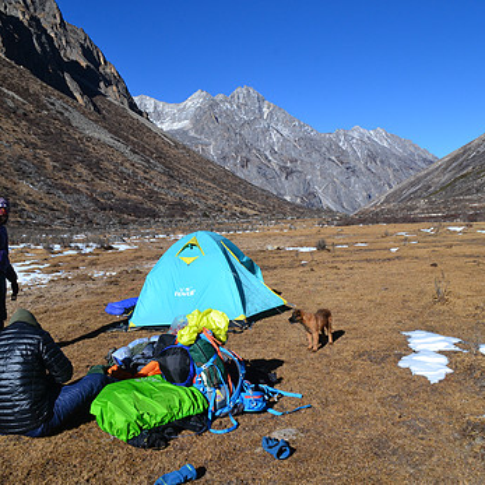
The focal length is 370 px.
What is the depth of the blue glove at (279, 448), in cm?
367.3
